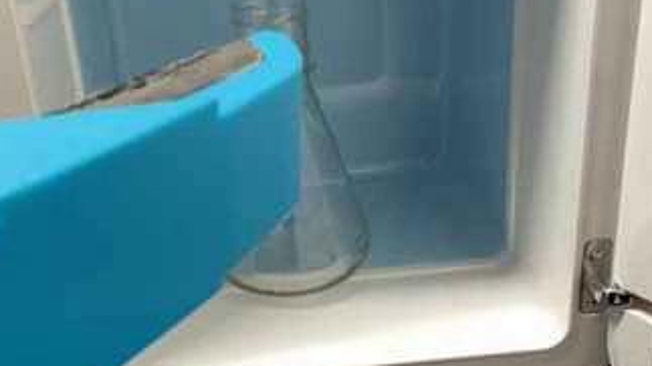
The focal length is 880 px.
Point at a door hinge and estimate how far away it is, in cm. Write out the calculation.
Position in the image: (600, 294)
Edge pixels: (606, 239), (606, 310)
Size in pixels = 310 - 239 = 71 px
Physical size ≈ 2.9 cm
Depth = focal length × physical size / size in pixels = 880 × 2.9 / 71 = 35.9 cm
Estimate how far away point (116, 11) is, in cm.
50.1
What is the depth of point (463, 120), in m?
0.511
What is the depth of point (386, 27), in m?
0.528
